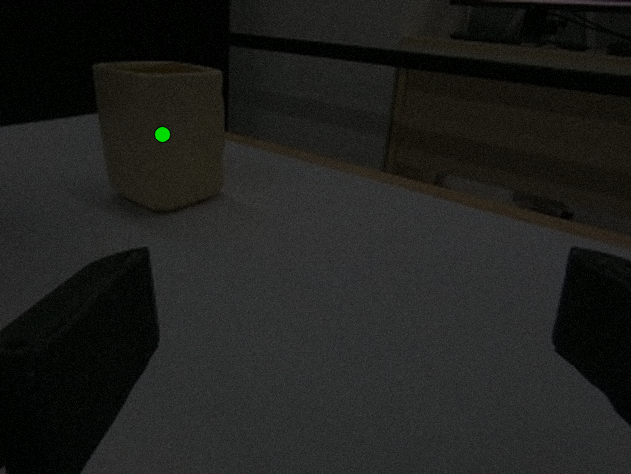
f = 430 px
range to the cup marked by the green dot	32.3 centimeters.
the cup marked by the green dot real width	9.9 centimeters.
